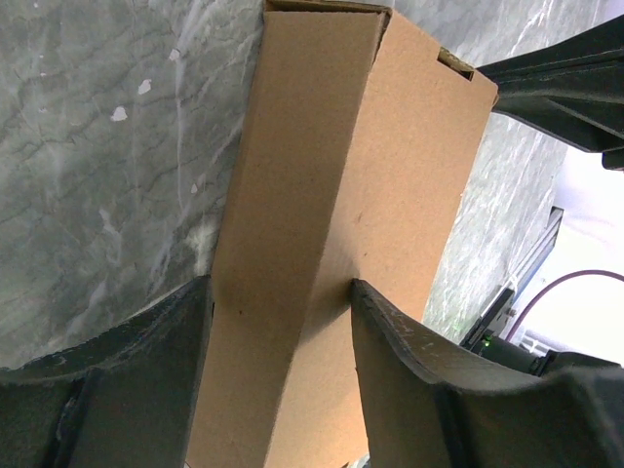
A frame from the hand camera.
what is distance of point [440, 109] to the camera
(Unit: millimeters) I'd say 147 millimeters.
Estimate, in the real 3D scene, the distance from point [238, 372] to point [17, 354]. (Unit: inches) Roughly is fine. Around 3 inches, point to point.
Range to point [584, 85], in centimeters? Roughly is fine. Point [584, 85] sits about 17 centimeters away.
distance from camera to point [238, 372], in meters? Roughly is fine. Depth: 0.15 meters.
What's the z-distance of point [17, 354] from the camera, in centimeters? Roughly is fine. Maybe 12 centimeters.
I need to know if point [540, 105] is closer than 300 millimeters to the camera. yes
